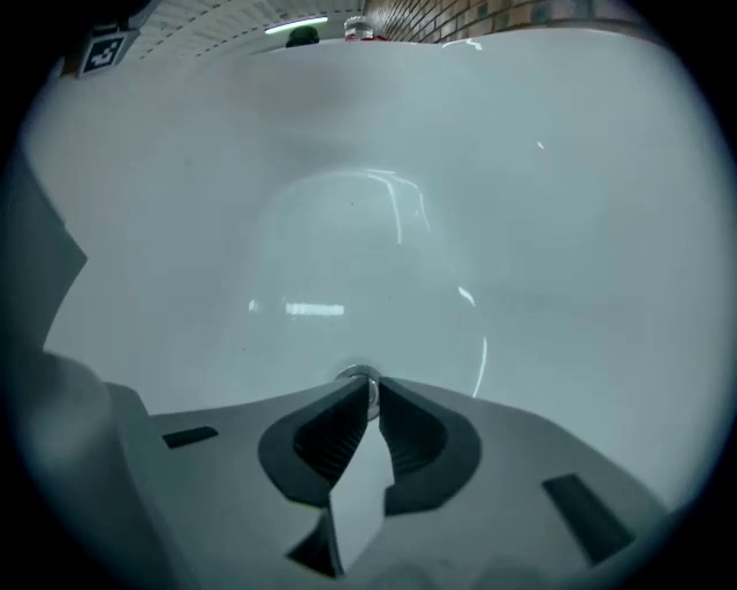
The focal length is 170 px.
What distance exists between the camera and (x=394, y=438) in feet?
0.269
